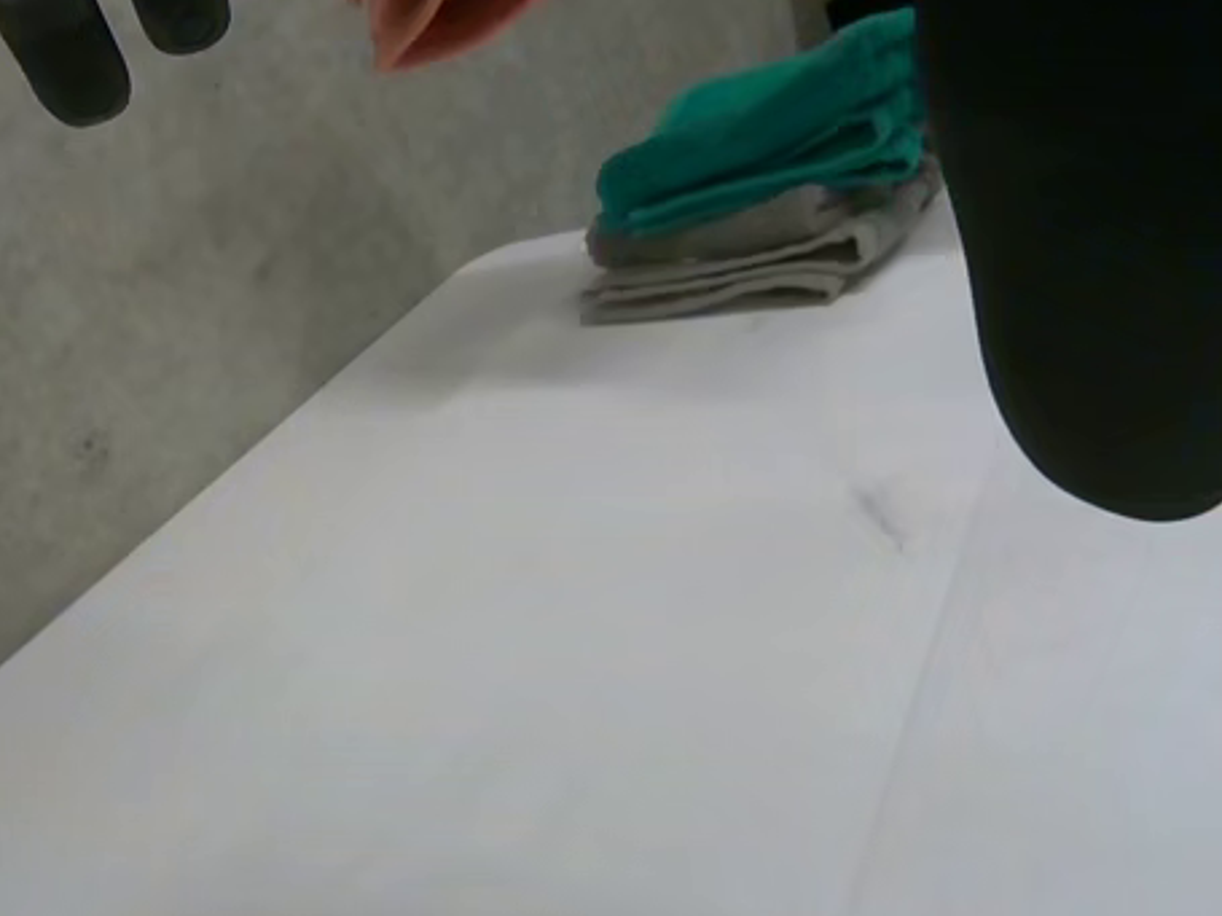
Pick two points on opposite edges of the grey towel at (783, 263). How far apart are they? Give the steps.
Real span ≈ 19.6 cm
Edge pixels: (614, 322), (919, 217)
Span in the image = √((919 − 614)² + (322 − 217)²) = 323 px
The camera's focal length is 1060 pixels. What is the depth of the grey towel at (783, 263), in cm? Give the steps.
Depth = focal length × real span ÷ span in the image = 1060 × 19.6 ÷ 323 = 64.3 cm
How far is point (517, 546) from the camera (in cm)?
50.7
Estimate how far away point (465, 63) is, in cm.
104.4
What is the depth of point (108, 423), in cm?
72.0
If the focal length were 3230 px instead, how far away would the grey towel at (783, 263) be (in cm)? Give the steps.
Depth = focal length × real span ÷ span in the image = 3230 × 19.6 ÷ 323 = 196.0 cm
